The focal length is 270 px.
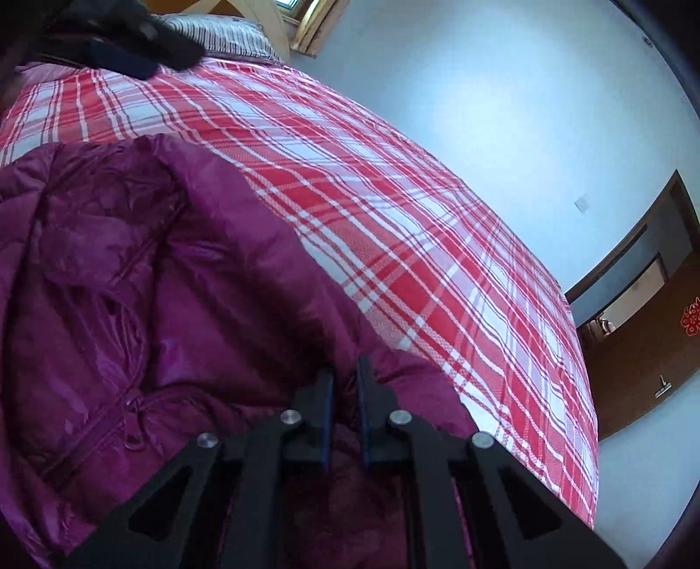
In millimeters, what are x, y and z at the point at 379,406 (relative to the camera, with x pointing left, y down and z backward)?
(-12, 36, -86)

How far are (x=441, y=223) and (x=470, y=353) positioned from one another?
0.246 metres

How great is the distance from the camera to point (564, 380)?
31.6 centimetres

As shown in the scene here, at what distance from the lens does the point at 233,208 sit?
12.6 centimetres

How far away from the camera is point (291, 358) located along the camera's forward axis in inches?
4.87

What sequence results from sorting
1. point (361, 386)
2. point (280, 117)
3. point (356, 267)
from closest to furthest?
point (361, 386)
point (356, 267)
point (280, 117)

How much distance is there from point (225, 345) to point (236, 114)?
1.121 feet

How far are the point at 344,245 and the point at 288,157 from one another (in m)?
0.142

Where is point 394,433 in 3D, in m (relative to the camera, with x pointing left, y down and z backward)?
(-0.015, 0.040, -0.073)

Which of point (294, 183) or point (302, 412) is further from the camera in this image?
point (294, 183)

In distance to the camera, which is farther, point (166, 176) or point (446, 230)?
point (446, 230)

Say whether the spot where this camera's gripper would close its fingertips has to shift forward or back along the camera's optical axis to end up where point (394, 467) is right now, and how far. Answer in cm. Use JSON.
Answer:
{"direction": "back", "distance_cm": 6.3}

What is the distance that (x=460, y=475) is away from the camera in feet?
0.213

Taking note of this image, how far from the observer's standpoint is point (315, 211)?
0.734 ft

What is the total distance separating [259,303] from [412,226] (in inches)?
9.56

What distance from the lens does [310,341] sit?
4.78 inches

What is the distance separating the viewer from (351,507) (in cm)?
9.0

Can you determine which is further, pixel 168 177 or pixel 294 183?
pixel 294 183

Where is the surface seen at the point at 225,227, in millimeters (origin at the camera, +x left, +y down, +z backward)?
(59, -35, -121)

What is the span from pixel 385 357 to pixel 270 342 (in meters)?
0.058

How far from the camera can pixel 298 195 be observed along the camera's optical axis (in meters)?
0.226

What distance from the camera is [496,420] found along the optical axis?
176 millimetres

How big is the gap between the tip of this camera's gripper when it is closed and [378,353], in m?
0.019

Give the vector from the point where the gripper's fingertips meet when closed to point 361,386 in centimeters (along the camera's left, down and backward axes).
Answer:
(-0.5, -0.4, 3.2)

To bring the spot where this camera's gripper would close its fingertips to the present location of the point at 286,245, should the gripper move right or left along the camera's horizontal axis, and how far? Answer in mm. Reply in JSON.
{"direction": "left", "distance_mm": 29}

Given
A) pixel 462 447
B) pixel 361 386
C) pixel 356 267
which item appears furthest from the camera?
pixel 356 267

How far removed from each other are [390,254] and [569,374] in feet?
1.405
